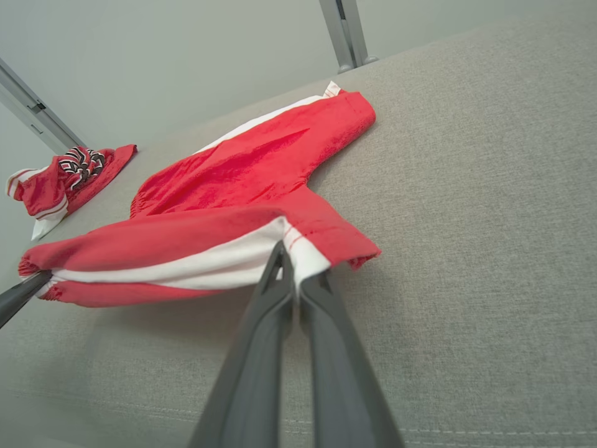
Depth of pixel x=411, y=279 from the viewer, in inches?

8.7 in

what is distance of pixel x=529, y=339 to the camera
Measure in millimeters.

180 mm

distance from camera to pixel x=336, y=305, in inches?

3.0 in

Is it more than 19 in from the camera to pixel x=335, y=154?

no

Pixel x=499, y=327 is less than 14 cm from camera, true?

no

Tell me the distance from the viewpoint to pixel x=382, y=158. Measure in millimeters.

298 mm

